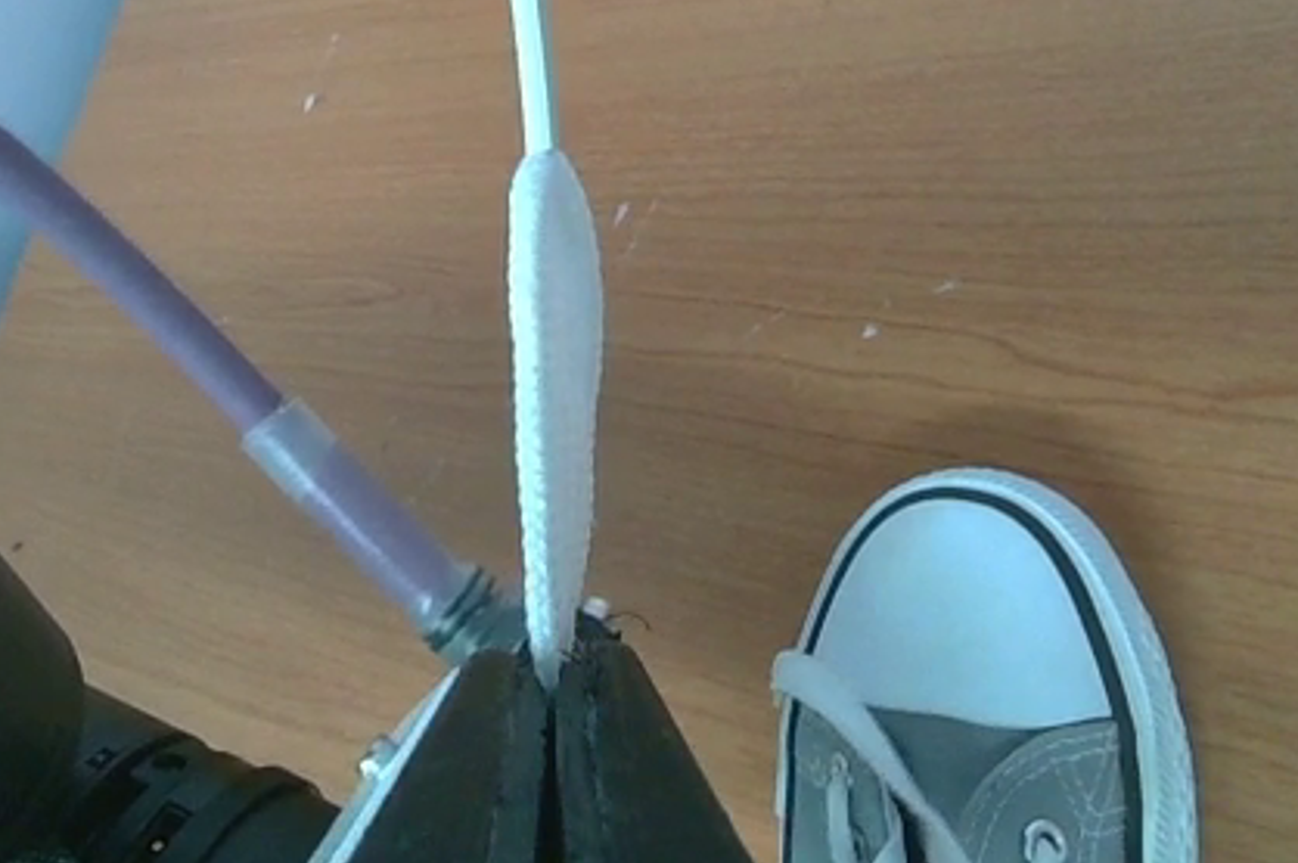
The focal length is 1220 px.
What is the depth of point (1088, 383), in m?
0.306
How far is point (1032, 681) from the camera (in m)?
0.250
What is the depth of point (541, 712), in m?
0.083
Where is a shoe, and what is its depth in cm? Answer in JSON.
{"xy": [985, 774], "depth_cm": 24.4}
